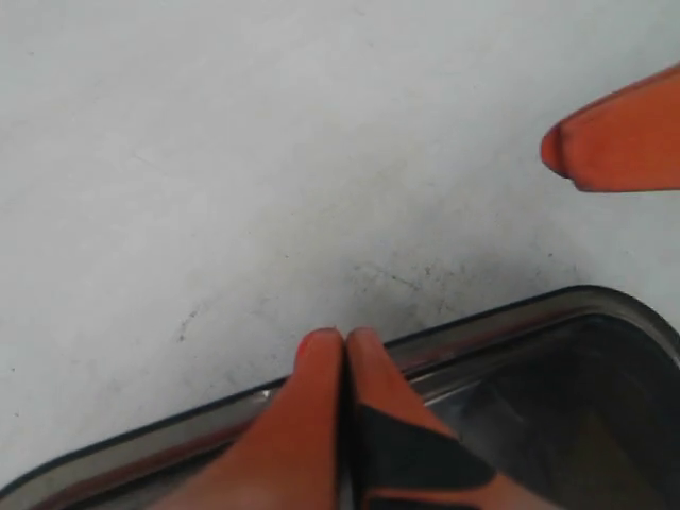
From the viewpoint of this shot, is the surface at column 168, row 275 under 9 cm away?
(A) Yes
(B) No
B
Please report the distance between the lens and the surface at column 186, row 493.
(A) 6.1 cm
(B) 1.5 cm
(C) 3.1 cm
A
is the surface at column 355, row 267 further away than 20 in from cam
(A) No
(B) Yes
A
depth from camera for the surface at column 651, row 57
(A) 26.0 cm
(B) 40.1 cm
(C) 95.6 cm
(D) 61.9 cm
B
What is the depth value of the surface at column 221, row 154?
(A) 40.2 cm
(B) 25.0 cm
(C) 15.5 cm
B
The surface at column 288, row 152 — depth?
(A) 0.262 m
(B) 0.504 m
A
